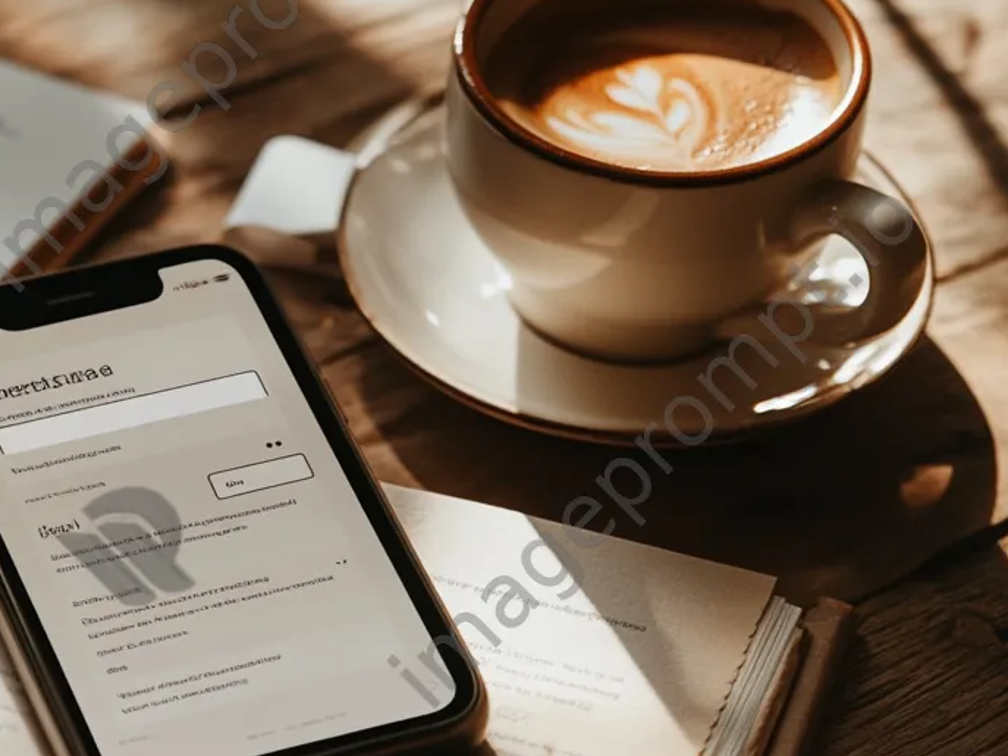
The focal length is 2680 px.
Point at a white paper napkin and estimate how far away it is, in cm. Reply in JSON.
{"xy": [291, 203], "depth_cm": 64.0}
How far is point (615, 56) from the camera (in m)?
0.60
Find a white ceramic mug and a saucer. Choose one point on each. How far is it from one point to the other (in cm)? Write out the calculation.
White ceramic mug: pixel (668, 222), depth: about 55.1 cm
Saucer: pixel (553, 380), depth: about 59.1 cm
Offset across the image: about 3.7 cm
Depth offset = 59.1 - 55.1 = 4.0 cm
Straight-line distance = sqrt(offset across the image^2 + depth offset^2) = sqrt(3.7^2 + 4.0^2) = 5.4 cm
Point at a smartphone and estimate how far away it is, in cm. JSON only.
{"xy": [178, 540], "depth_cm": 53.2}
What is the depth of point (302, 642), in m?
0.52
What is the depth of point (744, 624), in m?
0.54
